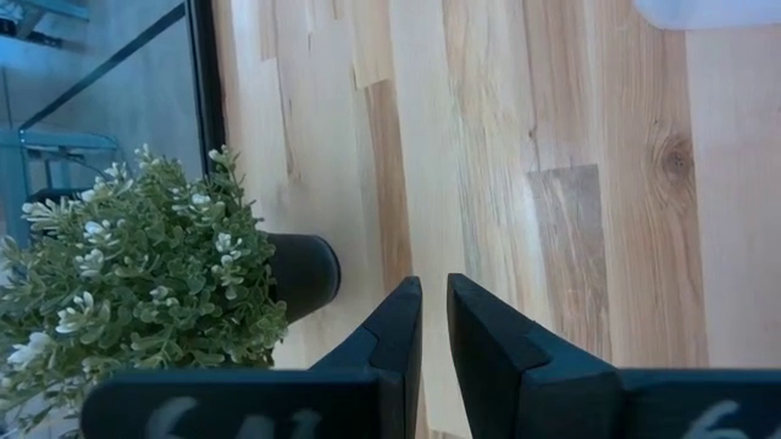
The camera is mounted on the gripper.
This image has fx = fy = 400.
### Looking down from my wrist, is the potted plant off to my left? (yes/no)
yes

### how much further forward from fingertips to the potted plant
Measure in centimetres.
9.4

